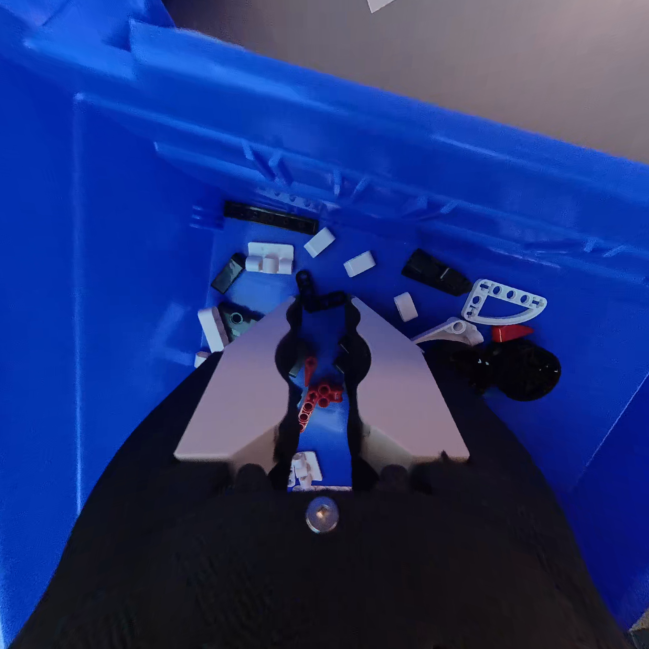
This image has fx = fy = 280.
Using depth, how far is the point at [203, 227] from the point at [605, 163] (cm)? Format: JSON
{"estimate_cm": 13.2}
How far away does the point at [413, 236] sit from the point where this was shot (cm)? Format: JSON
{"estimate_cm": 12.6}
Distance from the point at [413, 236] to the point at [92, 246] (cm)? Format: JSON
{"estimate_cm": 11.8}
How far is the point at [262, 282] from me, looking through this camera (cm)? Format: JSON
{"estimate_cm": 15.3}
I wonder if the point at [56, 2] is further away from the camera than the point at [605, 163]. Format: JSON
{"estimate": true}
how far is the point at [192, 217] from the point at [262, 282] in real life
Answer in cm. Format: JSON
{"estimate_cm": 4.6}
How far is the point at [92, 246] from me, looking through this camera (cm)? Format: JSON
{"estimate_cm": 8.0}
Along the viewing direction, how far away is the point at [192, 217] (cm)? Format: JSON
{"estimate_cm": 12.2}
